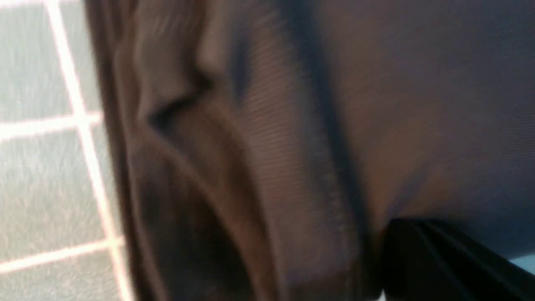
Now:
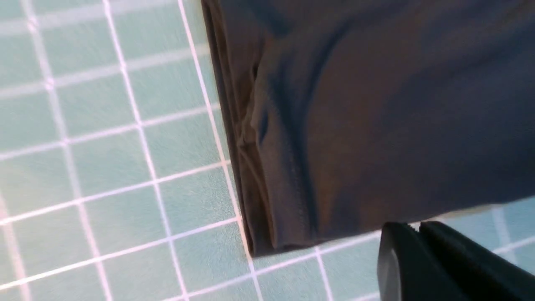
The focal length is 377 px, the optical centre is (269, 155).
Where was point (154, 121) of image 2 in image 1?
out of view
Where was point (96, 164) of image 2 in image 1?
out of view
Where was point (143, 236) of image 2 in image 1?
out of view
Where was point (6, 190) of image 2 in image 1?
out of view
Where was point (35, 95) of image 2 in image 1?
out of view
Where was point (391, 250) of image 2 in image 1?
on the gripper
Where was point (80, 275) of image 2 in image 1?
out of view
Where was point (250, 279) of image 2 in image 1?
out of view
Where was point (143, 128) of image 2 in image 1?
out of view
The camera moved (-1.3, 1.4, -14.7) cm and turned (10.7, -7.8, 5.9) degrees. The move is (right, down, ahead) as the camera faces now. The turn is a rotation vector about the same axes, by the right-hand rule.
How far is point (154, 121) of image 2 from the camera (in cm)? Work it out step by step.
In image 1: out of view, so can't triangulate
Estimated depth ≈ 26.3 cm
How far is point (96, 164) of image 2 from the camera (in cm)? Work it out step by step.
In image 1: out of view, so can't triangulate
Estimated depth ≈ 25.6 cm
